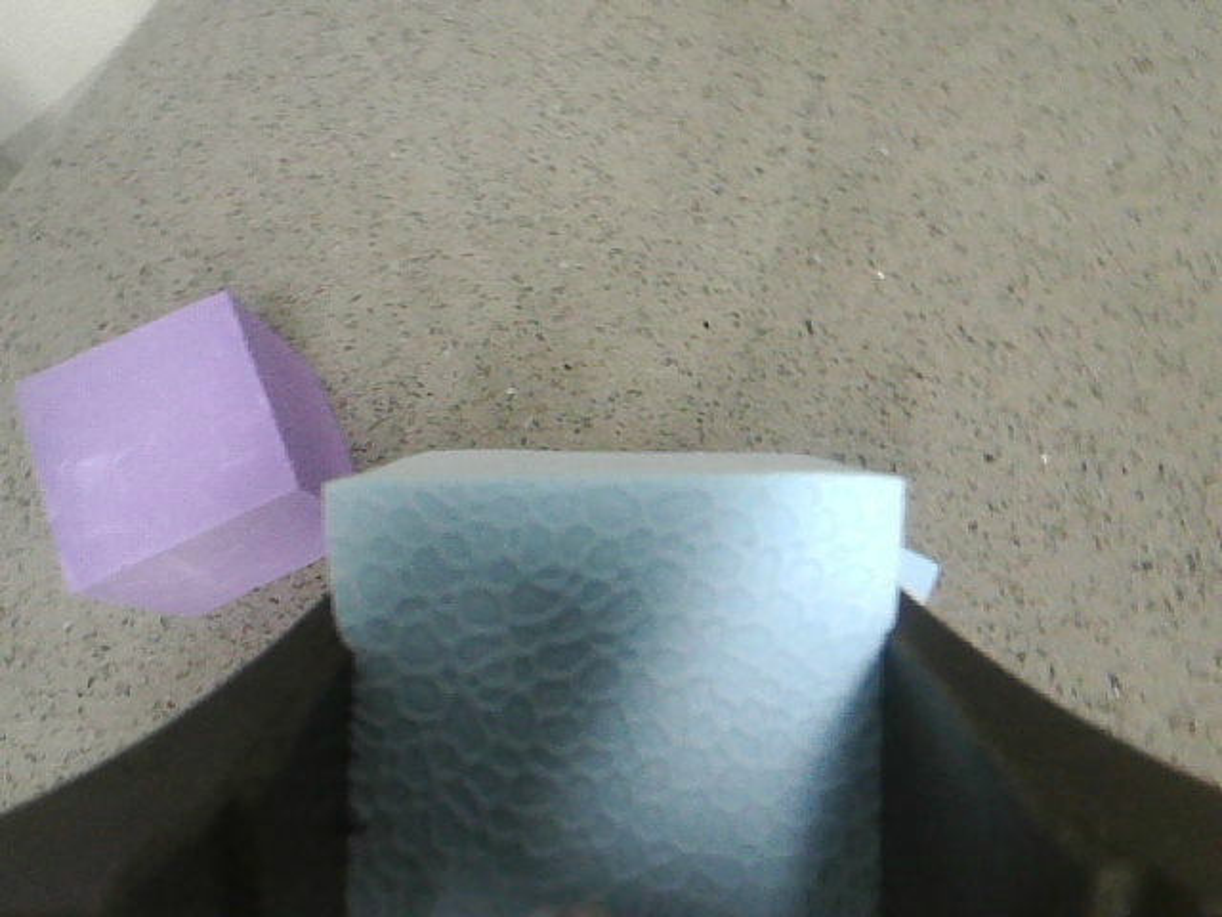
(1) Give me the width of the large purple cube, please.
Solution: 3.2 inches
